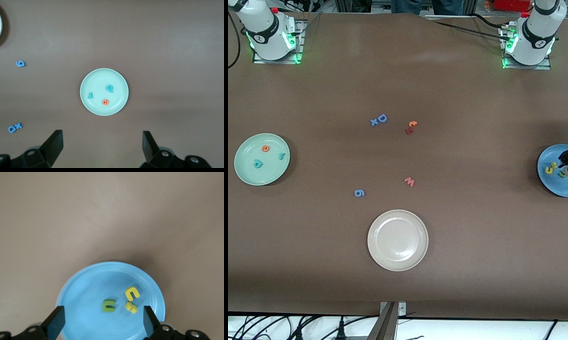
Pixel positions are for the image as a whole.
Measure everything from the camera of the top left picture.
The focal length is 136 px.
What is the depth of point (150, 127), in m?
0.601
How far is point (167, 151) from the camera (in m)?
0.107
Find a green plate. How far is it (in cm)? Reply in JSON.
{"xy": [119, 78], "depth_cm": 55.7}
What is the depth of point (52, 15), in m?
0.533
